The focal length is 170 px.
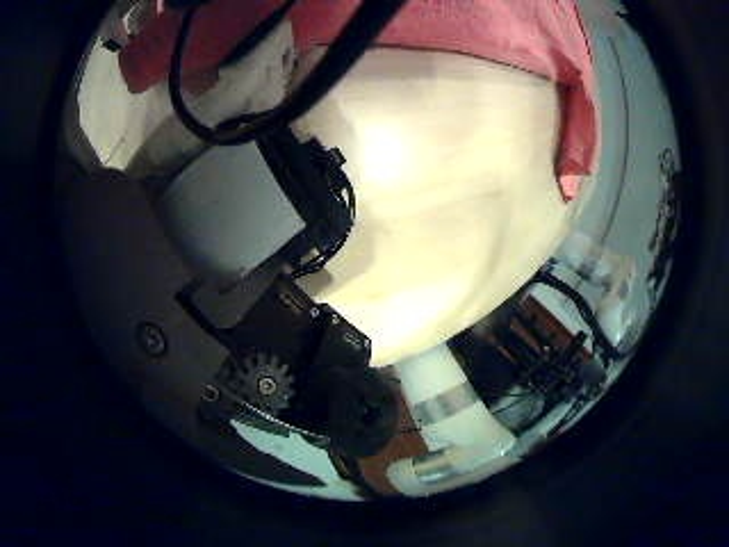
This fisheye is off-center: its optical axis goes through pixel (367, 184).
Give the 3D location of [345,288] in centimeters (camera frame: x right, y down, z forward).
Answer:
(-1.4, 6.4, 9.6)

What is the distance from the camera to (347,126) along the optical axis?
2.72 inches

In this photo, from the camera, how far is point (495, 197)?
10.6 centimetres

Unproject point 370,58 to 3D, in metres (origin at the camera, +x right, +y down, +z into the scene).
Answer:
(0.001, -0.053, 0.062)

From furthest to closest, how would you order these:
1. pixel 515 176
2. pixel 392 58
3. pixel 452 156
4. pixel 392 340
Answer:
pixel 392 340
pixel 515 176
pixel 452 156
pixel 392 58

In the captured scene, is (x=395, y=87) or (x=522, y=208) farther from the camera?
(x=522, y=208)

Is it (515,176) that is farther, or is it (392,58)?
(515,176)

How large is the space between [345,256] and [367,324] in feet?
0.273

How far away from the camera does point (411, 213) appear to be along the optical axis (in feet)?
0.295

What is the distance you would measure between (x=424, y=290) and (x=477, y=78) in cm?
14.9

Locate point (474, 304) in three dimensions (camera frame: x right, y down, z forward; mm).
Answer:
(131, 146, 160)

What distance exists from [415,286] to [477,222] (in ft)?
0.210

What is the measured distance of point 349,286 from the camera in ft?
0.317

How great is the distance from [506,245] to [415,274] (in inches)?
4.20

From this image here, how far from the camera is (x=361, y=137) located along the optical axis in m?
0.072

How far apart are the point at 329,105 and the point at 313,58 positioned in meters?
0.021

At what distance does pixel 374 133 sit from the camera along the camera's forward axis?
0.238 ft

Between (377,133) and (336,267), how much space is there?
0.074 metres

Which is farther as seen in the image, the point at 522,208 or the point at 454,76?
the point at 522,208

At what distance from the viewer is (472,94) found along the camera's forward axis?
78 millimetres

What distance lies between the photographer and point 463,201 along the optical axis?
3.85 inches

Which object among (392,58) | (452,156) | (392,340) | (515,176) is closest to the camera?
(392,58)

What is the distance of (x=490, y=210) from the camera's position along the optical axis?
10.9 centimetres
